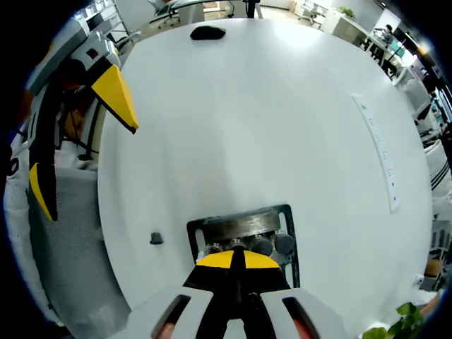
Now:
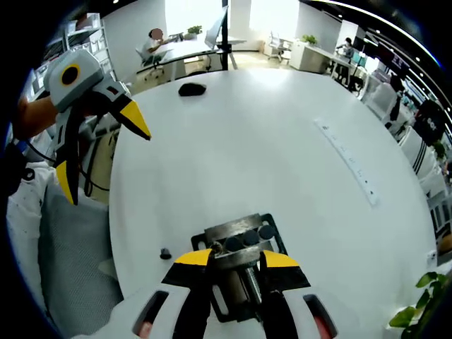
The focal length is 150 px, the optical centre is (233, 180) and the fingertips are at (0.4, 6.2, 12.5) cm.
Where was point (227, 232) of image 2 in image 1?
[233, 231]
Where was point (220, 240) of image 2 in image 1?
[223, 241]
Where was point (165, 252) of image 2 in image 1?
[156, 238]
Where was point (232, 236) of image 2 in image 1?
[238, 238]
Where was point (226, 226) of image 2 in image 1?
[232, 223]
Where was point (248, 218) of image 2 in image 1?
[263, 216]
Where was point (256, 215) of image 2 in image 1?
[273, 211]
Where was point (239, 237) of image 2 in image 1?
[248, 244]
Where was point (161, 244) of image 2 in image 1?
[153, 227]
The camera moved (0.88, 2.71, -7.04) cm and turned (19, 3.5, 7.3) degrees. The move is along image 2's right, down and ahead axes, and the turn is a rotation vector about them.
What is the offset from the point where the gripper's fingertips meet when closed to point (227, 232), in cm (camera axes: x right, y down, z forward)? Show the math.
Same point in image 1: (233, 231)
Lens distortion: small
Without the rotation = (233, 231) rotated by (-19, -3.5, -7.3) degrees = (234, 296)
Shift in y = 296 - 232 = 64 px
Pixels from centre = 296 - 180 = 116 px
Depth = (focal length × move down - pixels from centre × move ahead) / shift = (150 × 2.71 - 116 × (-7.04)) / 64 = (406.5 - (-816.64)) / 64 = 1223.14 / 64 = 19.1 cm
Right of the camera ≈ -0.7 cm
Down from the camera ≈ 6.9 cm
From the fingertips = (right, down, depth) - fingertips = (-0.7, 6.9, 19.1) - (0.4, 6.2, 12.5) = (-1.1, 0.7, 6.6) cm
Between the fingers? no
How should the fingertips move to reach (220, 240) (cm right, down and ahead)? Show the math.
Same point in image 1: (223, 241)
Lens distortion: small
Without the rotation = (223, 241) rotated by (-19, -3.5, -7.3) degrees = (224, 313)
Shift in y = 313 - 240 = 73 px
Pixels from centre = 313 - 180 = 133 px
Depth = (focal length × move down - pixels from centre × move ahead) / shift = (150 × 2.71 - 133 × (-7.04)) / 73 = (406.5 - (-936.32)) / 73 = 1342.82 / 73 = 18.4 cm
Right of the camera ≈ -1.6 cm
Down from the camera ≈ 7.9 cm
From the fingertips = (right, down, depth) - fingertips = (-1.6, 7.9, 18.4) - (0.4, 6.2, 12.5) = (-2.0, 1.7, 5.9) cm
Between the fingers? no
